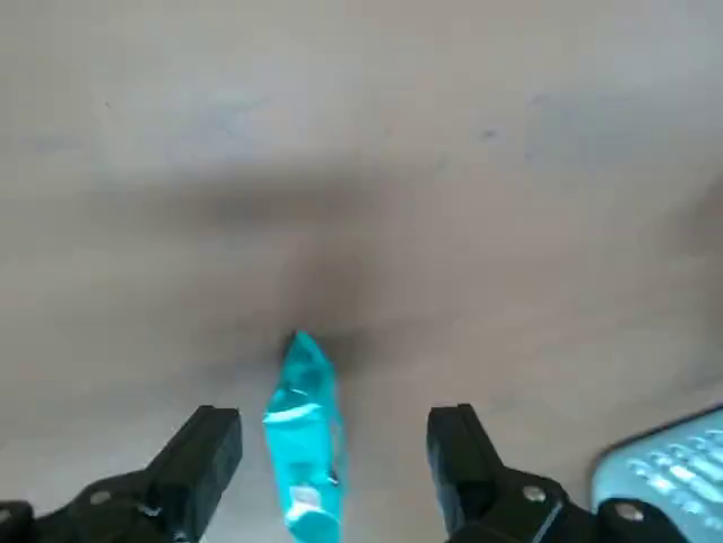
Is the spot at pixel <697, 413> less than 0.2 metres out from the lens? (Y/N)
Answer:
N
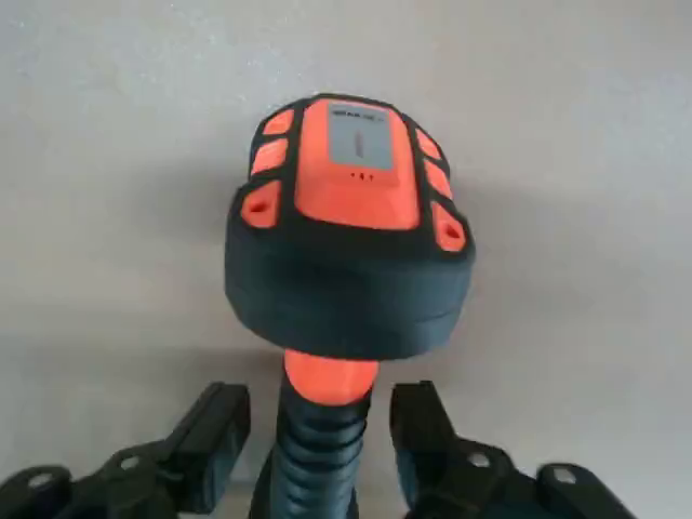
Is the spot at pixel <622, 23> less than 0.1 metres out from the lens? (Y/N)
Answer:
N
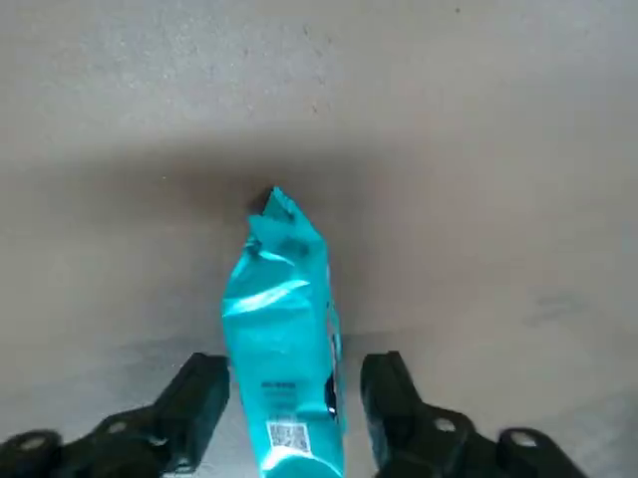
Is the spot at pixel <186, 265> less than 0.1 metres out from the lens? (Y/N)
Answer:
N
